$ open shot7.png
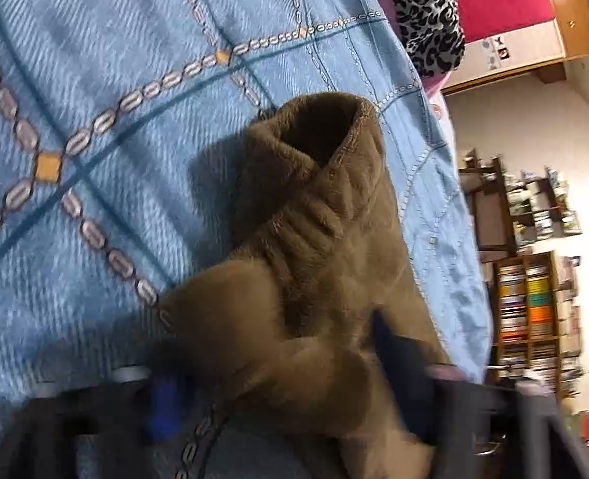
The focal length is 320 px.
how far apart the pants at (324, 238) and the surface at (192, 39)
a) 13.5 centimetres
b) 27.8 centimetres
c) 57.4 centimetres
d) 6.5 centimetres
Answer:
a)
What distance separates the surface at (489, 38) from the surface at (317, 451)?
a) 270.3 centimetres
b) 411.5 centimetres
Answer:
b)
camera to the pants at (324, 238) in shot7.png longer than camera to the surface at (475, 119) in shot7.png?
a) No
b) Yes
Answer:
a)
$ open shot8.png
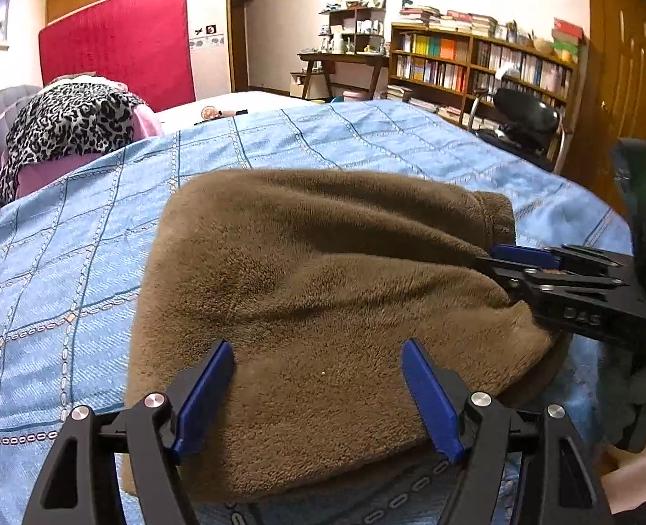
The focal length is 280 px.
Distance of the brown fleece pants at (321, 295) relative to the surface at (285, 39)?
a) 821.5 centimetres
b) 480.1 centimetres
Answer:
b)
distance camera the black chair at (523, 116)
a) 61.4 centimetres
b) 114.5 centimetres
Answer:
b)
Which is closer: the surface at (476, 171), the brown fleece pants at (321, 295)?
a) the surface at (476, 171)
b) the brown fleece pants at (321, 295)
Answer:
b)
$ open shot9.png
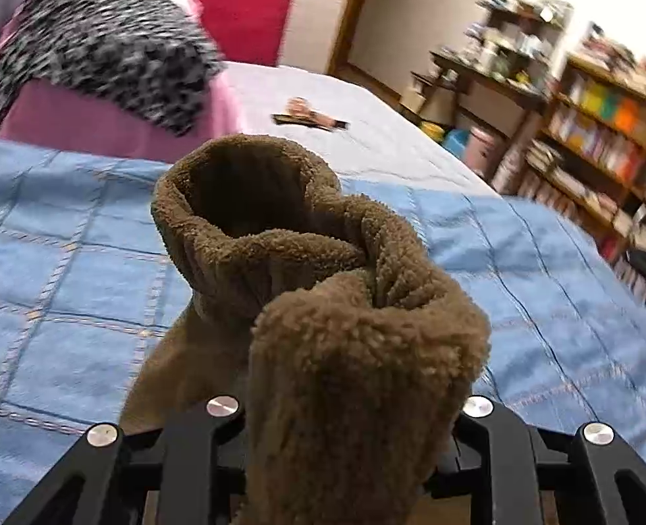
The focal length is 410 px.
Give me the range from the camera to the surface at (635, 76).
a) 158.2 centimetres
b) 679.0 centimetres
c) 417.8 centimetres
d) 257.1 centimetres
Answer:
a)
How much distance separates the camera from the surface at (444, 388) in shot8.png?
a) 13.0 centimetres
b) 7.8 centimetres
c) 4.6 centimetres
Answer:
b)
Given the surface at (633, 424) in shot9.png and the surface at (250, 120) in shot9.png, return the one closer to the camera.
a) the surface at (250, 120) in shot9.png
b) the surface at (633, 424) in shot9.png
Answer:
b)
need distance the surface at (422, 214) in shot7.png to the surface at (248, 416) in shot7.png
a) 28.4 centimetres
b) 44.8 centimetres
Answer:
b)
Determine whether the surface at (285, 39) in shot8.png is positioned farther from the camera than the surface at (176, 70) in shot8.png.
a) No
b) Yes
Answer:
b)
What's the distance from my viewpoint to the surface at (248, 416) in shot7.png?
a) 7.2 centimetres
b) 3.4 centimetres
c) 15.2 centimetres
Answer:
c)
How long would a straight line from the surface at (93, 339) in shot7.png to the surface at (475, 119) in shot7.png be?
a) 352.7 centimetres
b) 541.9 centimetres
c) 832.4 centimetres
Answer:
b)
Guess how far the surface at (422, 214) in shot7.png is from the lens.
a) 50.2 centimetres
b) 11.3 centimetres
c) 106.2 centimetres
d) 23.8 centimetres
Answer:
a)
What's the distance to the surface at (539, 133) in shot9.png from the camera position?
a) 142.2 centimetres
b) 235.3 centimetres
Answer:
b)
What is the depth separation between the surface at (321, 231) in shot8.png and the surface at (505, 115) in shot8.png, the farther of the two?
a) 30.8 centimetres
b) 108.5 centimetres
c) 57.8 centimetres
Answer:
b)
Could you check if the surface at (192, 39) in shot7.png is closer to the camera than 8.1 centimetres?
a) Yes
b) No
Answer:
b)
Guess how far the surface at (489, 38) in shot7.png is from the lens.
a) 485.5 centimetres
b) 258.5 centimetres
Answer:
b)
